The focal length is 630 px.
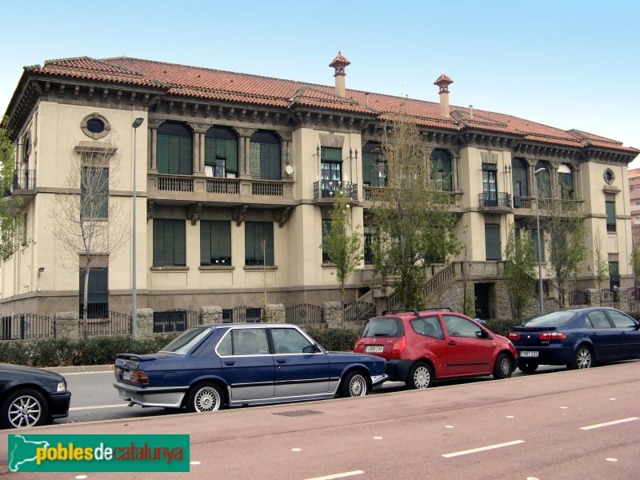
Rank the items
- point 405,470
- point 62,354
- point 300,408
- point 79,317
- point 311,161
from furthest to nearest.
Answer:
point 311,161 > point 79,317 > point 62,354 > point 300,408 > point 405,470

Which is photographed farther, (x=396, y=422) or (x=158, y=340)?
(x=158, y=340)

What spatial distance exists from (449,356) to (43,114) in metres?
20.7

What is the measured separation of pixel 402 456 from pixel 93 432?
4.02 metres

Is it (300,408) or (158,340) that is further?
(158,340)

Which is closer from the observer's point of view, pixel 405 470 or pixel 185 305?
pixel 405 470

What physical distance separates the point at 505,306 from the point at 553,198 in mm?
9027

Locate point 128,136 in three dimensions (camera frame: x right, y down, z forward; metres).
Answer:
(-8.47, -4.58, 27.67)

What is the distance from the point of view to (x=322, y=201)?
30922 millimetres

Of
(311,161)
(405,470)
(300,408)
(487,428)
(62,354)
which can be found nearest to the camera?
(405,470)

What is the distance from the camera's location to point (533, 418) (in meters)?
8.98

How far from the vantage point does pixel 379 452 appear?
23.1 ft

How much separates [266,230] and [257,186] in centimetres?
240

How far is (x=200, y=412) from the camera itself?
967cm

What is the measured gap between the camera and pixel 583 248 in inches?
1395

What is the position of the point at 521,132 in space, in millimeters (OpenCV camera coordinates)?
(12151, -6498, 37812)

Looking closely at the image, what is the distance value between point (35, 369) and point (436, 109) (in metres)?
34.9

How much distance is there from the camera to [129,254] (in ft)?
88.8

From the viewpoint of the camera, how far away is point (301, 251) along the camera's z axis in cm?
3091

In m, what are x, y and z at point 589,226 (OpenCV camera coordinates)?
(17.64, -0.87, 41.03)

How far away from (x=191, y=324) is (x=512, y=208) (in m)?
20.6

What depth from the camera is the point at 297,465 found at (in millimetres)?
6496

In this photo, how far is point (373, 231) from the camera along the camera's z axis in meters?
26.5
